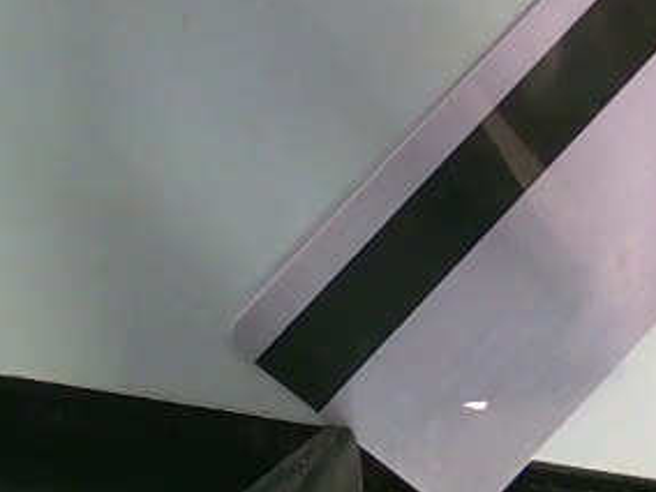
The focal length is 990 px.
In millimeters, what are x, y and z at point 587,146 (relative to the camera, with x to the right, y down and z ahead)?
(39, -15, 145)

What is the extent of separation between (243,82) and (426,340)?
0.04 m

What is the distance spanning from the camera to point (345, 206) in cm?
13.6

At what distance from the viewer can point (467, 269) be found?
144 millimetres

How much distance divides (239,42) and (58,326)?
41mm

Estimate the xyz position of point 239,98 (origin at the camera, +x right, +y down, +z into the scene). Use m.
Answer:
(-0.010, -0.018, 0.128)

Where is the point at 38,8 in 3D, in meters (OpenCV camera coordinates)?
(-0.031, -0.026, 0.119)

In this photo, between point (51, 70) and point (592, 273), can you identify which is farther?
point (592, 273)

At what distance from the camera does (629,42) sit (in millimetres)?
142

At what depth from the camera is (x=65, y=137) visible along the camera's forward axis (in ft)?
0.41

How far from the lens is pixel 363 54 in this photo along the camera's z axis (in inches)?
5.17

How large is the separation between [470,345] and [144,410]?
0.05 metres

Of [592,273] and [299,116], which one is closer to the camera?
[299,116]

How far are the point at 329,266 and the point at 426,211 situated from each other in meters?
0.02

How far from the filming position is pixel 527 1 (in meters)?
0.14

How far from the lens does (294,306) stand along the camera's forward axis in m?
0.14

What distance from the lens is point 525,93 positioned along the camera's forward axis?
0.457 ft

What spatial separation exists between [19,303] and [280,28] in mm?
46

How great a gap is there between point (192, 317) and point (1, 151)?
3.0 centimetres

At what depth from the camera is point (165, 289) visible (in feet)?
0.43
